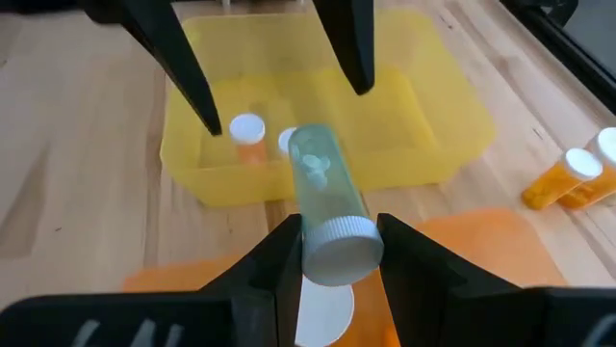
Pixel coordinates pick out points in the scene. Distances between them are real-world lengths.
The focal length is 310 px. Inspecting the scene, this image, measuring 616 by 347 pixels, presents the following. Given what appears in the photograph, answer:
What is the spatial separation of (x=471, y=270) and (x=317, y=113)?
287 millimetres

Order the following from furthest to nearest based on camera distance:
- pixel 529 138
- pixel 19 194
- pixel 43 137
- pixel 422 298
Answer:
pixel 529 138
pixel 43 137
pixel 19 194
pixel 422 298

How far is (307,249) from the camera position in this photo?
92mm

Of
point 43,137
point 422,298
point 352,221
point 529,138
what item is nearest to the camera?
point 422,298

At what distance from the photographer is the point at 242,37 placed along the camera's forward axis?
0.329m

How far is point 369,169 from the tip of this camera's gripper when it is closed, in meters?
0.145

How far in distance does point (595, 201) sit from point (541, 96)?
153mm

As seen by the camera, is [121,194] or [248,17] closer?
[121,194]

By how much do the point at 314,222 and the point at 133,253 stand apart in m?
0.212

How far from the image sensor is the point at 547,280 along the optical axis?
251 millimetres

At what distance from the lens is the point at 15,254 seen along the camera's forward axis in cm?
24.0

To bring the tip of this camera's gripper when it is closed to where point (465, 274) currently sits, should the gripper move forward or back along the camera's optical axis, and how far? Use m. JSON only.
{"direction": "back", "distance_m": 0.045}

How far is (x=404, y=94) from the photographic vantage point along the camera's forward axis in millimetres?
361

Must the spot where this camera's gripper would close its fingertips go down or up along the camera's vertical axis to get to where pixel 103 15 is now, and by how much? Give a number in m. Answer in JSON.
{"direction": "up", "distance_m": 0.075}

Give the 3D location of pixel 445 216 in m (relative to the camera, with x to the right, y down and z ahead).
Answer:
(0.115, 0.038, 0.278)

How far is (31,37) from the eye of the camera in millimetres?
386

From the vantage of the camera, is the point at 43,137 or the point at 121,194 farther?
the point at 43,137

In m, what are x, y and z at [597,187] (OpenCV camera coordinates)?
(0.236, 0.011, 0.260)

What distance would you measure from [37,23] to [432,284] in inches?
21.84

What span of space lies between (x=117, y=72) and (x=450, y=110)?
36.6 centimetres

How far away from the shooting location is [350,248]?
0.092 m

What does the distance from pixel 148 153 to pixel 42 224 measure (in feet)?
0.323

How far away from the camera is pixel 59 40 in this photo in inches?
15.15

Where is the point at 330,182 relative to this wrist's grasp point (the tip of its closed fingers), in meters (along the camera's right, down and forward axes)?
(-0.005, -0.015, 0.003)

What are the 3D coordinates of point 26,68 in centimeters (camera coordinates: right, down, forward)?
(-32.9, -11.9, 35.5)

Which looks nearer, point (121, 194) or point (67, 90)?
point (121, 194)

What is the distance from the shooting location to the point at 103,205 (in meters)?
0.267
